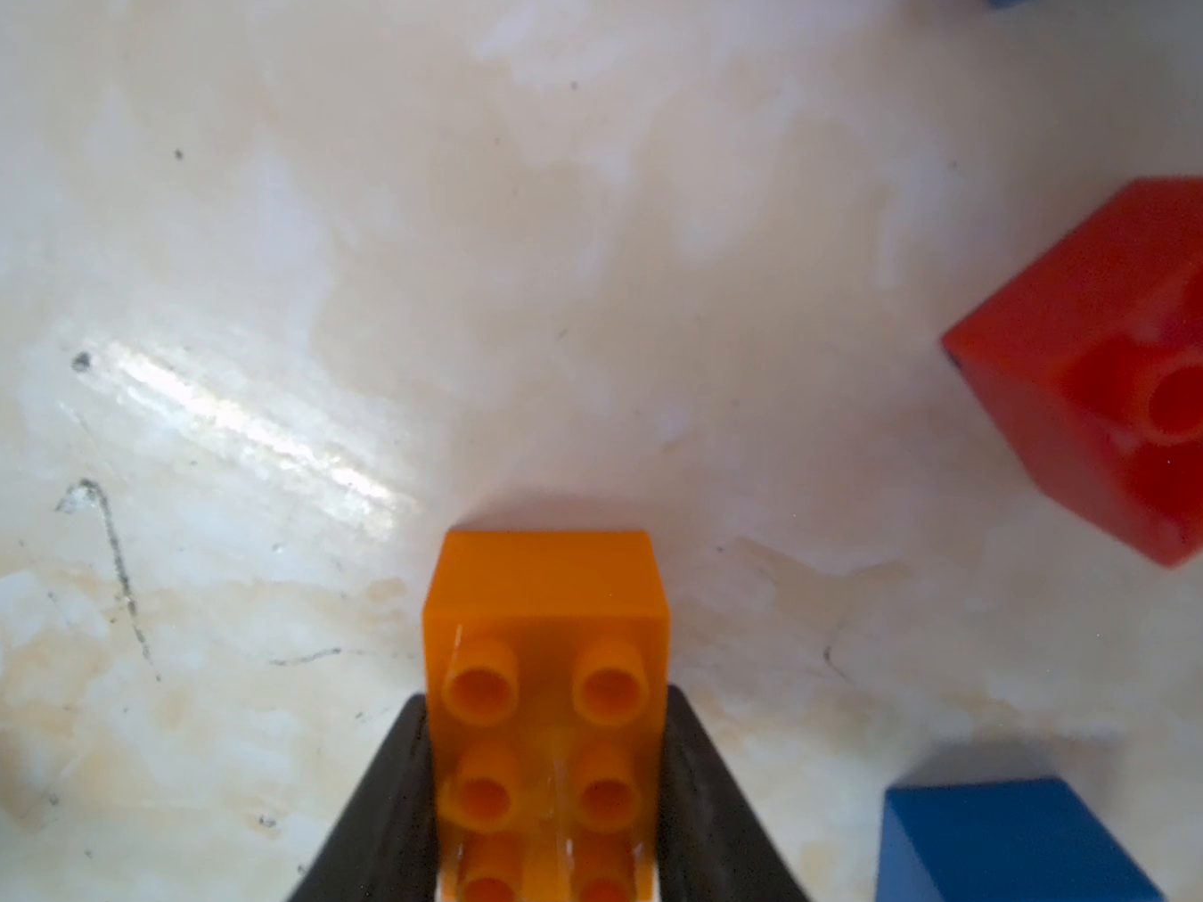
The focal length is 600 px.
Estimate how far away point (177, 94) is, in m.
0.08
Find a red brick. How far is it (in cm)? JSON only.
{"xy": [1195, 371], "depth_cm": 6.5}
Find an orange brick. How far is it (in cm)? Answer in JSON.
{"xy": [547, 602], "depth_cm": 7.9}
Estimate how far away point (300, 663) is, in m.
0.10
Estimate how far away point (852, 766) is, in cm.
10.5
